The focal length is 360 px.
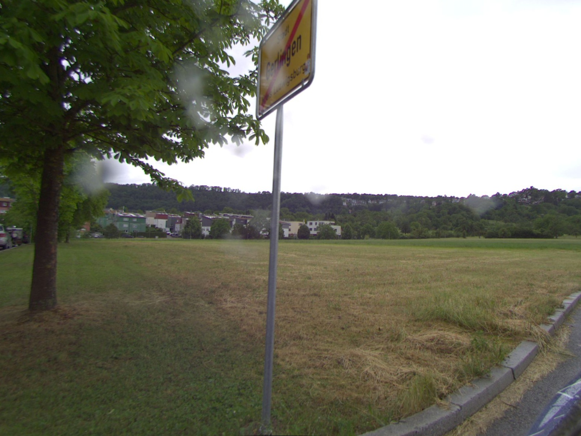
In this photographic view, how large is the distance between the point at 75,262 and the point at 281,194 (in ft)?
44.4

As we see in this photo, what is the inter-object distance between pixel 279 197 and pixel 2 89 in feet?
8.62

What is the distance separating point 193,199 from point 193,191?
14 cm

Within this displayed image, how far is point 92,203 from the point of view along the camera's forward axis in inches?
1150

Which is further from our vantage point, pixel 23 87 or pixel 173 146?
pixel 173 146

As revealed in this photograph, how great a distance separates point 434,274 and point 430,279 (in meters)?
1.23

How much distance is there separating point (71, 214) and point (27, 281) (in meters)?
18.1

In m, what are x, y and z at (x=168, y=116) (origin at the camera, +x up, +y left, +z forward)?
(1.01, 1.26, 3.66)

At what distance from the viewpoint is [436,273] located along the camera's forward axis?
11.1 meters

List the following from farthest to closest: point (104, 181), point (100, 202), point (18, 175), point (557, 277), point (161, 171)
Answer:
point (104, 181) > point (100, 202) > point (557, 277) > point (18, 175) > point (161, 171)

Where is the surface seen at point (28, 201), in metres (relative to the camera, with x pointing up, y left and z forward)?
(0.52, 8.80, 11.80)

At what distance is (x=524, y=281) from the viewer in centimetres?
956

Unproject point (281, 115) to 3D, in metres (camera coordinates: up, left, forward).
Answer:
(0.72, 0.07, 2.62)

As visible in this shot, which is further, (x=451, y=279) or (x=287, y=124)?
(x=451, y=279)

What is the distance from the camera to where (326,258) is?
58.4 ft

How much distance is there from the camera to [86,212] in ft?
97.5

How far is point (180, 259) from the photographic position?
15496 millimetres

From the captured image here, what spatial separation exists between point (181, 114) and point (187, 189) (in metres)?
1.91

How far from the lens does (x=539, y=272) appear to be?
1219 centimetres

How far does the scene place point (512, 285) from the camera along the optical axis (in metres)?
8.54

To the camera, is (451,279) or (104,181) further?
(104,181)

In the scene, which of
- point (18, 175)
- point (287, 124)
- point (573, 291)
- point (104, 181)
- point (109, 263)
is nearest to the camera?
point (287, 124)

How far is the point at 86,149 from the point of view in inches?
248
